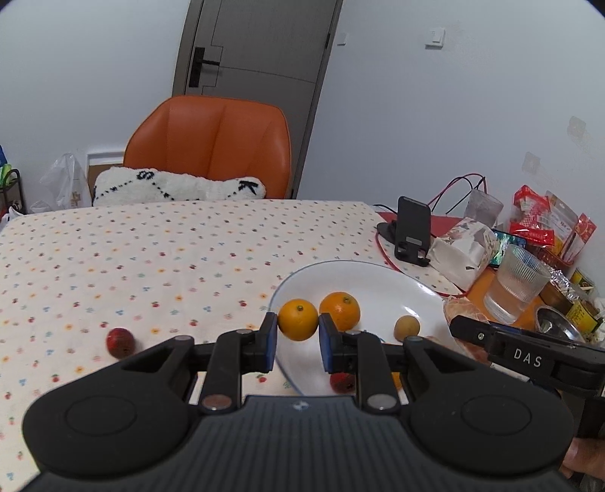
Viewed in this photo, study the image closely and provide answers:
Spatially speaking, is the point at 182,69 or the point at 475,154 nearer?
the point at 475,154

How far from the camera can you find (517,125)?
619mm

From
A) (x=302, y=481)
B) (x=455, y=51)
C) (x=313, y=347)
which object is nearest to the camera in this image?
(x=302, y=481)

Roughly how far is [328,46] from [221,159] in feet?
4.284

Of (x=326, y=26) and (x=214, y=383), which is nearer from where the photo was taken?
(x=214, y=383)

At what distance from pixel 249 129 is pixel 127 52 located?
1121 millimetres

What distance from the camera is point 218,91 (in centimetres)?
136.3

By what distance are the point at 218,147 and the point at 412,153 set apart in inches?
30.45

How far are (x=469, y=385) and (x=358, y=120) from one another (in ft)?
4.843

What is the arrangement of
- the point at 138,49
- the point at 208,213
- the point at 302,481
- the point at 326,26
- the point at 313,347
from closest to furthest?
the point at 302,481 < the point at 313,347 < the point at 208,213 < the point at 138,49 < the point at 326,26

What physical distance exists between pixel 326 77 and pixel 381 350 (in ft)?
5.981

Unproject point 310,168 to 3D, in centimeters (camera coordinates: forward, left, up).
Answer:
(178.1, -6.8, 54.5)

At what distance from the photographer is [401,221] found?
441 millimetres

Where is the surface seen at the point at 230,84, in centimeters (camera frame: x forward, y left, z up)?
(137.1, 39.6, 96.2)

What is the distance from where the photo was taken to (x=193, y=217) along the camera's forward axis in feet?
1.340

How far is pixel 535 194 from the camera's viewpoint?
539 millimetres

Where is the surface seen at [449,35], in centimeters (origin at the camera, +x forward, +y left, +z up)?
(73.9, -58.6, 85.3)

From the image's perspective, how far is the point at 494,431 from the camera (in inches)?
1.61

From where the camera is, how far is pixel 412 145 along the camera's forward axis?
1046 millimetres

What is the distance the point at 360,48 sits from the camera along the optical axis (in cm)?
121.2

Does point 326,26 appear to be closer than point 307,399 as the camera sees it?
No

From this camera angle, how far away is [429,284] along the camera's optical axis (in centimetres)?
38.2

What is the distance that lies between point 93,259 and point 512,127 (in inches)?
42.38
